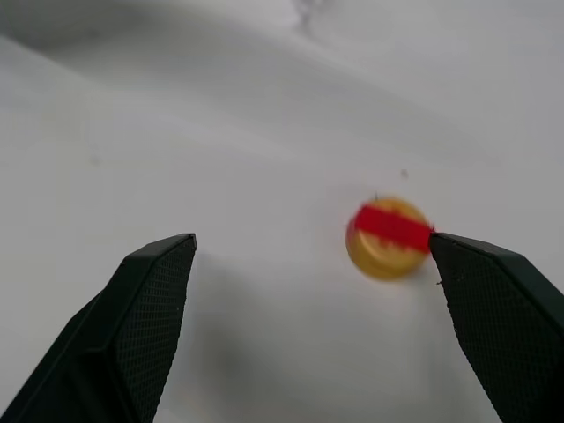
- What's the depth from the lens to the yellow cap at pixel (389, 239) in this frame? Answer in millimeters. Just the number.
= 120
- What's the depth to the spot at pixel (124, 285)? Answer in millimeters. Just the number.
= 67
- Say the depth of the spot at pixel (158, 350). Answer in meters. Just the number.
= 0.073
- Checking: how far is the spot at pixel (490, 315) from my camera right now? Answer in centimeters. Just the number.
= 7.4
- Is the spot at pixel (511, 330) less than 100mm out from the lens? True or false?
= true
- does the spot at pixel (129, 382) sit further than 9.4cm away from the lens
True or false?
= false
